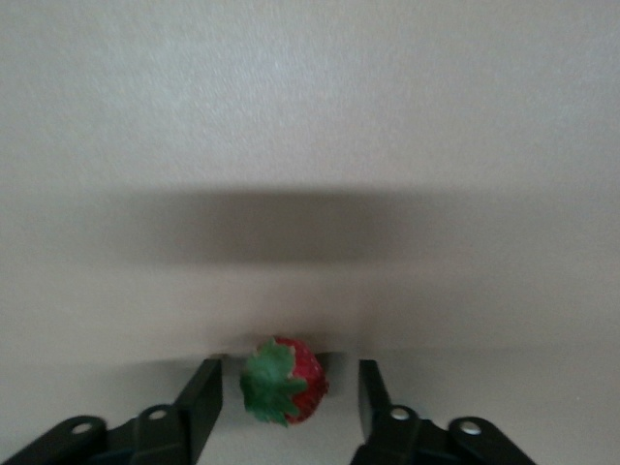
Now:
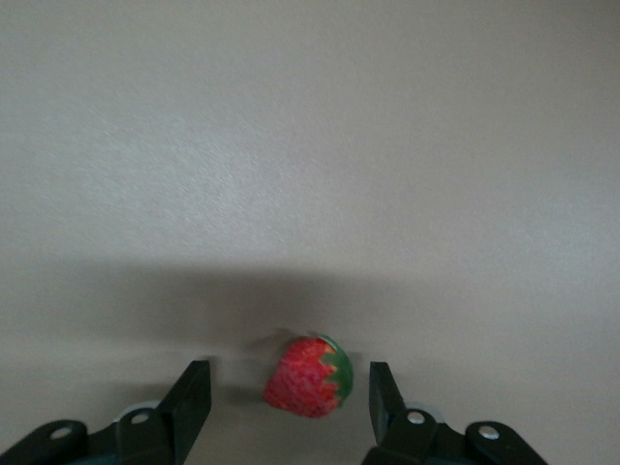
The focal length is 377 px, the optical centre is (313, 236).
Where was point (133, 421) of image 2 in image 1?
on the gripper
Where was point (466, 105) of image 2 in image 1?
out of view
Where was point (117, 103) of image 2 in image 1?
out of view
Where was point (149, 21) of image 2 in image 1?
out of view
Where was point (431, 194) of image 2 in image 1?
out of view
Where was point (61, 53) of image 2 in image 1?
out of view
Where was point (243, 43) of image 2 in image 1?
out of view
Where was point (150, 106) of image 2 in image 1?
out of view
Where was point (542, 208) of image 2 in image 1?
out of view
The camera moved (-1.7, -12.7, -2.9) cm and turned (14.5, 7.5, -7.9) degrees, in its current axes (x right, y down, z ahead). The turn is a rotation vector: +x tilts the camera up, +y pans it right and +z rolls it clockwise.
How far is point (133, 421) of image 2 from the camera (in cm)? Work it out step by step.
In image 1: it moves with the camera, so can't triangulate
Depth by eye ≈ 10.9 cm
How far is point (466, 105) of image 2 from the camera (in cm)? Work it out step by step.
In image 1: out of view, so can't triangulate
Depth by eye ≈ 18.9 cm
